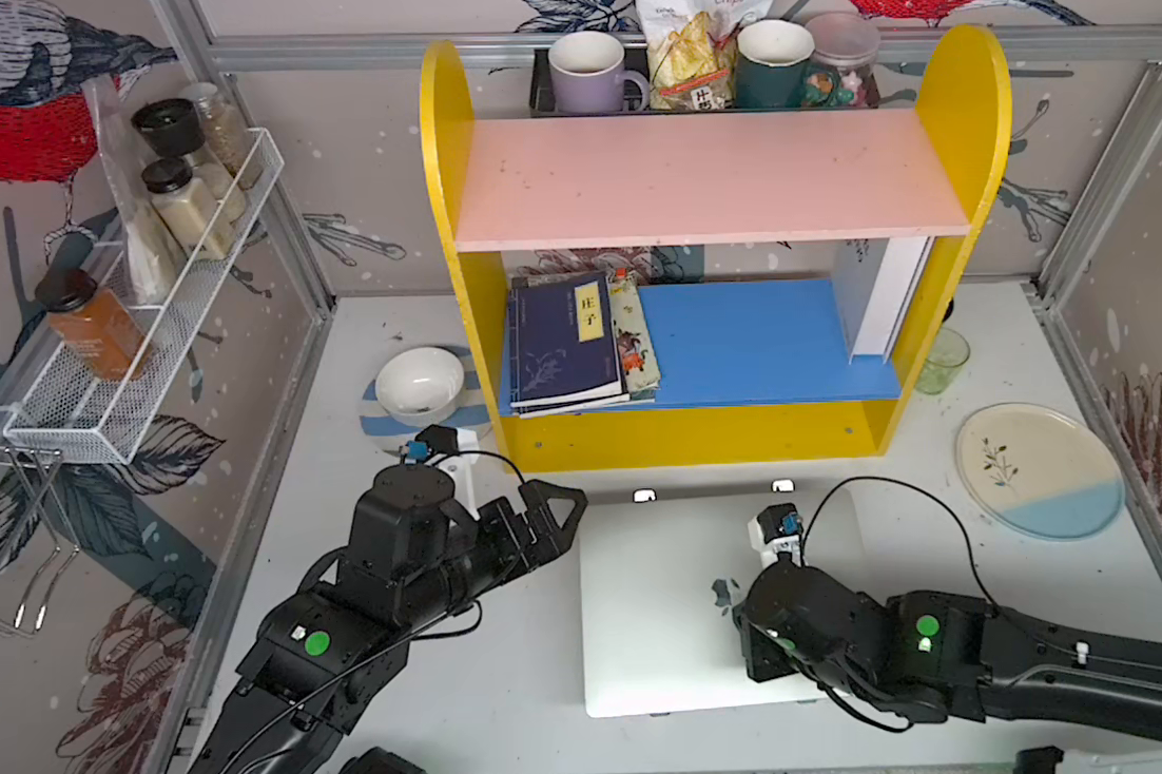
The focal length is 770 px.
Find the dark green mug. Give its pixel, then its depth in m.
(772, 61), 0.814 m
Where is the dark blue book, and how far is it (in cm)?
(562, 353), 92.9 cm
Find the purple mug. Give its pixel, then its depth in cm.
(591, 77), 82.6 cm
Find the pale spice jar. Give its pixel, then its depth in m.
(181, 200), 0.769 m
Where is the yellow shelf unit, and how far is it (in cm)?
(689, 257), 124.8 cm
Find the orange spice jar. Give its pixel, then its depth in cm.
(89, 315), 66.0 cm
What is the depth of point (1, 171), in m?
0.679
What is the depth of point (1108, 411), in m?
1.137
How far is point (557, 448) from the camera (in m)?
1.024
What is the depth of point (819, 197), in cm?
75.8
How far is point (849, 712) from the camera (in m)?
0.646
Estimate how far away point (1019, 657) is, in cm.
51.0
